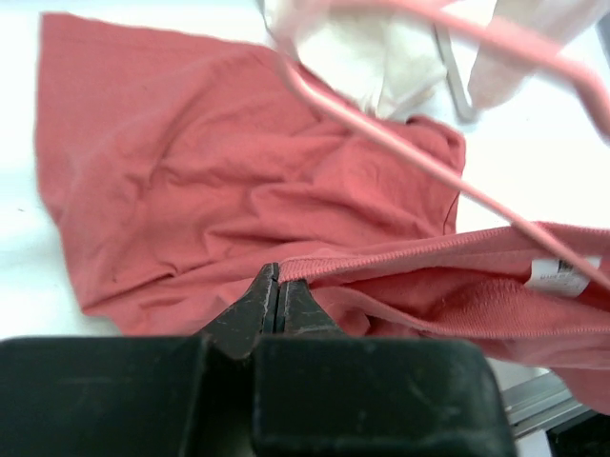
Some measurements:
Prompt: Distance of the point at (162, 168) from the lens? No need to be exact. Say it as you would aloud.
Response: Thirty-two centimetres.

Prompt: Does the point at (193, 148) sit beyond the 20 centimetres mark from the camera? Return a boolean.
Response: True

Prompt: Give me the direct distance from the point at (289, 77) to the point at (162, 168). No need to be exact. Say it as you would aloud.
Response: Sixteen centimetres.

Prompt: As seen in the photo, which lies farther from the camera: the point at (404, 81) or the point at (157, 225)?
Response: The point at (404, 81).

